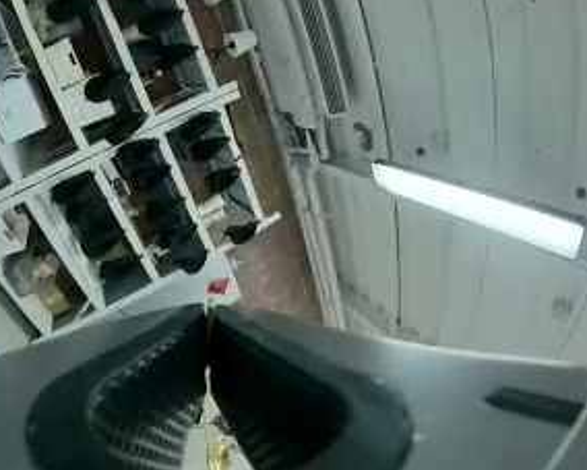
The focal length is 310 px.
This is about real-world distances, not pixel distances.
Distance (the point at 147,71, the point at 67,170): 0.83 metres
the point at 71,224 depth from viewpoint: 1.76 metres
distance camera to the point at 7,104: 1.16 metres
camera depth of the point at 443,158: 2.26 metres
